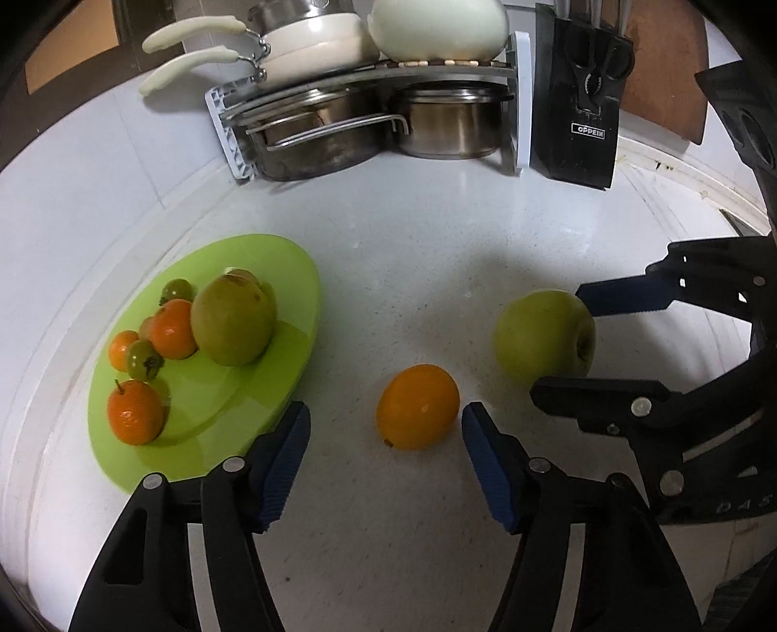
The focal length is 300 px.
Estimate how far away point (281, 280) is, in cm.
19.4
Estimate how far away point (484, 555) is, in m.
0.092
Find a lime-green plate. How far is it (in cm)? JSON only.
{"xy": [219, 407], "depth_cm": 14.8}
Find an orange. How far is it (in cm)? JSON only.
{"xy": [416, 413], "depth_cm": 11.1}
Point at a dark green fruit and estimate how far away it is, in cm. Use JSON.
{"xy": [144, 363], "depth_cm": 15.5}
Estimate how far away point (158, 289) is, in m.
0.219
